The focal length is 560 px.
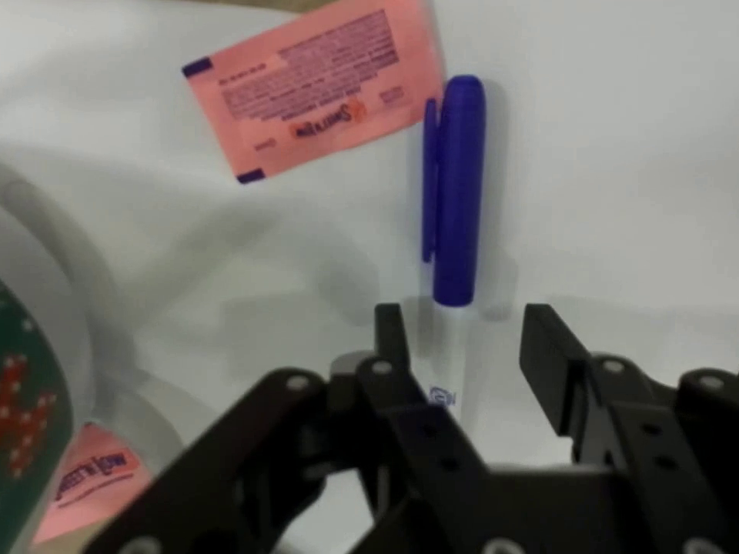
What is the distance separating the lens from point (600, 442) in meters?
0.107

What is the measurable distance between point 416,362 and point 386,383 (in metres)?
0.069

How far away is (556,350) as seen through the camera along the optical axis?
0.460ft

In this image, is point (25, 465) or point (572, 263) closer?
point (25, 465)

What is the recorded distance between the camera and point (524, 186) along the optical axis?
0.538ft

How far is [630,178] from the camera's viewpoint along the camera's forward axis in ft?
0.540

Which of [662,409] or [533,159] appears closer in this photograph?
[662,409]

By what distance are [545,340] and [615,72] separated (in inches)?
2.90

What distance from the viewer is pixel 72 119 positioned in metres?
0.149

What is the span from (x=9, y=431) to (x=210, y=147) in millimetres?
84

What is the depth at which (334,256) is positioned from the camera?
0.170 metres

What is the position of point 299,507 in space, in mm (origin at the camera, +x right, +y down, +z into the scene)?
(-15, 48, 116)

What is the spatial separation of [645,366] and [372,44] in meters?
0.138

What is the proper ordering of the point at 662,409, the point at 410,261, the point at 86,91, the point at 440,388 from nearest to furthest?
the point at 662,409 < the point at 86,91 < the point at 410,261 < the point at 440,388

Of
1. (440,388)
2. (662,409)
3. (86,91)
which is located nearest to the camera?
(662,409)

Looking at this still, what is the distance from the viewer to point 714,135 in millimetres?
160

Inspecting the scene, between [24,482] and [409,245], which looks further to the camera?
[409,245]

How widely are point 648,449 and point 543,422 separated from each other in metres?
0.113

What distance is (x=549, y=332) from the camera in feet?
0.485

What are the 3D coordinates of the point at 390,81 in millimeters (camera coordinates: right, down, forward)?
(6, -51, 149)

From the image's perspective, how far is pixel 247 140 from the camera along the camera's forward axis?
15.3 centimetres

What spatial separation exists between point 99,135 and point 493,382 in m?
0.143

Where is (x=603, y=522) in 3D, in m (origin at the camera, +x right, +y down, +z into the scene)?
(0.035, 0.037, 0.085)
